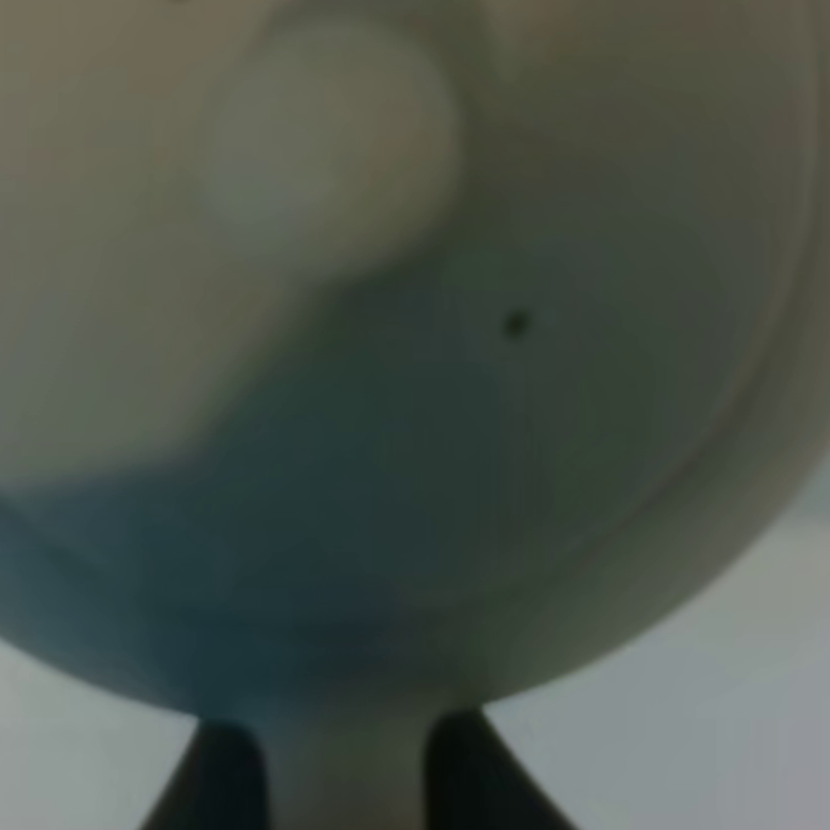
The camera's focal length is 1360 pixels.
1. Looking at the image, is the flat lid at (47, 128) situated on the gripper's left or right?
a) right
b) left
b
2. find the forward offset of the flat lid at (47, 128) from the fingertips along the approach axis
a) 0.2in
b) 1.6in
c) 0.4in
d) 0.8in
b
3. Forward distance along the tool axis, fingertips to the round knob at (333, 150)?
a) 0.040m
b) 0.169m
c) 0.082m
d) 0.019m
a
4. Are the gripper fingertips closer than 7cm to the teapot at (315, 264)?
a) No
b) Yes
b
